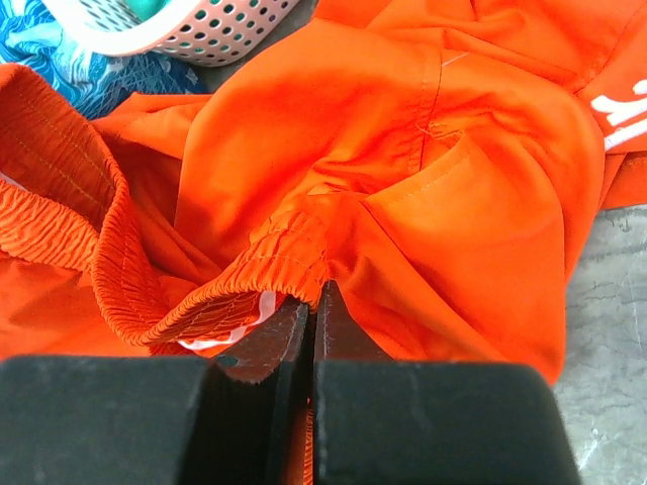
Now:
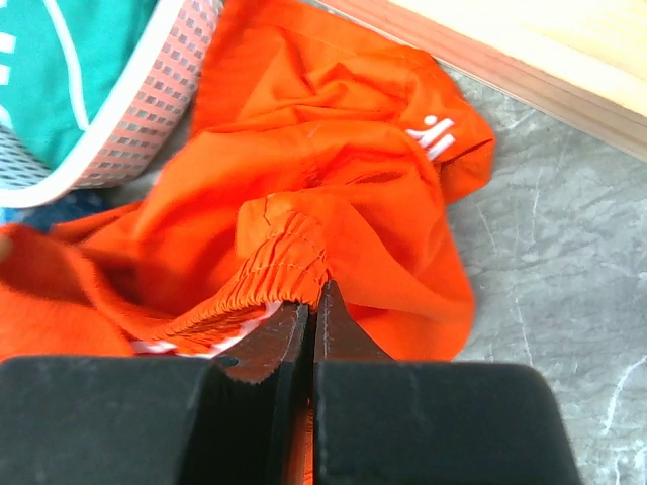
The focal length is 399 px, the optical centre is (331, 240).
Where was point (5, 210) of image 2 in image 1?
[95, 56]
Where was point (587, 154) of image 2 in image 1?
out of view
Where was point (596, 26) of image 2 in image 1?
out of view
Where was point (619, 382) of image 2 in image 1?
out of view
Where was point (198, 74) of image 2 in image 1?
out of view
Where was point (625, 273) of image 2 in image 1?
out of view
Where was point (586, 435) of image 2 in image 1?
out of view
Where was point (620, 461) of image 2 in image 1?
out of view
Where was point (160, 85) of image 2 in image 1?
out of view
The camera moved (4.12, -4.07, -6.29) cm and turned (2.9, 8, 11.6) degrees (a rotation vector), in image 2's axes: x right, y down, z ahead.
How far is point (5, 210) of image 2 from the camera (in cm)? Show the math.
In image 1: (95, 56)
Lens distortion: small
Without the rotation = (95, 56) rotated by (-2.9, -8, -11.6) degrees = (-16, 123)
Shift in y = 123 - 210 = -87 px
Pixels from centre = 123 - 240 = -117 px
Depth = (focal length * move down - pixels from centre * move ahead) / shift = (399 * (-4.07) - (-117) * (-6.29)) / (-87) = (-1623.93 - 735.93) / (-87) = -2359.86 / (-87) = 27.1 cm
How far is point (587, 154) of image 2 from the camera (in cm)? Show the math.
In image 1: out of view, so can't triangulate
Depth ≈ 25.0 cm
